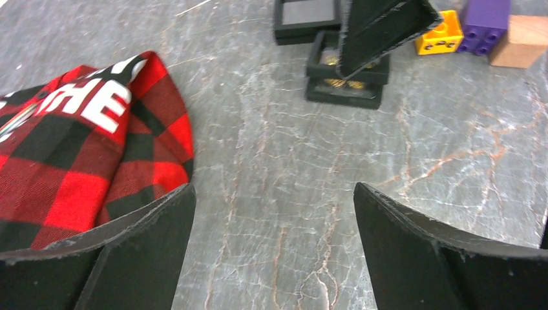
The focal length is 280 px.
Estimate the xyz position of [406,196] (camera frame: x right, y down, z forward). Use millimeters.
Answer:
(104, 33, 226)

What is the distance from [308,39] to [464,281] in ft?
0.906

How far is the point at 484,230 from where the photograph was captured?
208 millimetres

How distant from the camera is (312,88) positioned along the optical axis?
10.25 inches

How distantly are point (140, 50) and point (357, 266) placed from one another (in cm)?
33.2

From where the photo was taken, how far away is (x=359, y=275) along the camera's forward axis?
21.1 cm

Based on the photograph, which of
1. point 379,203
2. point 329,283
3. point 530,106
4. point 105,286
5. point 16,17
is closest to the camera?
point 105,286

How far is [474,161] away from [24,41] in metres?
0.549

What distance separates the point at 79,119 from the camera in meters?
0.203

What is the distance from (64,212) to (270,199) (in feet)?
0.486

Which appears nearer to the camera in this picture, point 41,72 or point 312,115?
point 312,115

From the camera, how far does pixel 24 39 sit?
14.84 inches

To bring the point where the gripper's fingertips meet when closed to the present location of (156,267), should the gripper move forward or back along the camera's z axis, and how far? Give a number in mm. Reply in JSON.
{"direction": "back", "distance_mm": 49}

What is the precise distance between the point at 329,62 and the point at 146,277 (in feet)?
0.765

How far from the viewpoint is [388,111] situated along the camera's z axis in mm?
254

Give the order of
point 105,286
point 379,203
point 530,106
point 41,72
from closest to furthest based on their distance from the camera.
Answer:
point 105,286
point 379,203
point 530,106
point 41,72

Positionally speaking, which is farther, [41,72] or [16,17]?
[16,17]

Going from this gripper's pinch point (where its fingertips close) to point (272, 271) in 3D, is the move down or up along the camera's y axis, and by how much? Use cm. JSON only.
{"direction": "down", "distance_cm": 7.4}

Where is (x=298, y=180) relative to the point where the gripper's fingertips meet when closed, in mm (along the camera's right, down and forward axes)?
(19, 3, 96)

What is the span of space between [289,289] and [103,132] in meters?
0.188

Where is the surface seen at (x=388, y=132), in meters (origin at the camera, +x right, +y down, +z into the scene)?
(0.098, -0.021, 0.247)

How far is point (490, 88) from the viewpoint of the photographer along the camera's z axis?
0.805 ft

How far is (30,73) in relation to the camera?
35.1cm

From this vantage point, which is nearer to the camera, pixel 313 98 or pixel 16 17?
pixel 313 98

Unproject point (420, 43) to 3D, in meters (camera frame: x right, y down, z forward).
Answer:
(0.132, -0.105, 0.258)

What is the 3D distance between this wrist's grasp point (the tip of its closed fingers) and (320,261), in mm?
101

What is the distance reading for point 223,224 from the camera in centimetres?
24.2
